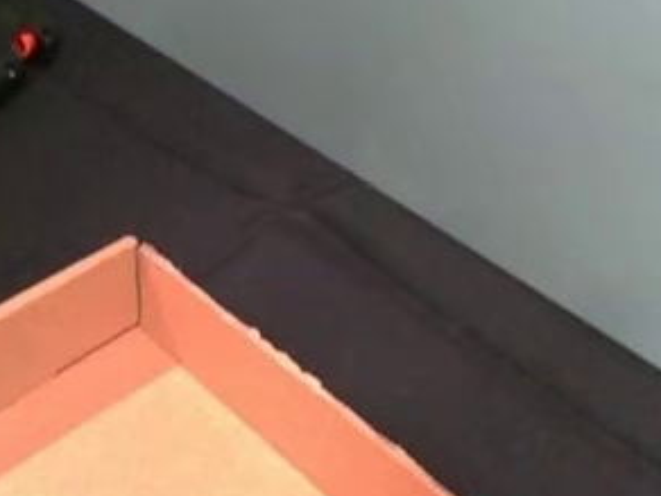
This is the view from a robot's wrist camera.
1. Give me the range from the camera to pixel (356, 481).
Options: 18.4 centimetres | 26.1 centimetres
26.1 centimetres
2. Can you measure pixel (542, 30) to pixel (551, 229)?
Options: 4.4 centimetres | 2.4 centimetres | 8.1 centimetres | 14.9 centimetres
14.9 centimetres
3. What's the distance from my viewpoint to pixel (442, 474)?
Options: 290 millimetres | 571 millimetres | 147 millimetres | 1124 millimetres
290 millimetres
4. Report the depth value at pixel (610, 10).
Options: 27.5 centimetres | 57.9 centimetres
57.9 centimetres
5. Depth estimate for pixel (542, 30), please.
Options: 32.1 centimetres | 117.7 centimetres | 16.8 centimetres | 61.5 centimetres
61.5 centimetres
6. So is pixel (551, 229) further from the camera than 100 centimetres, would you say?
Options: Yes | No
No
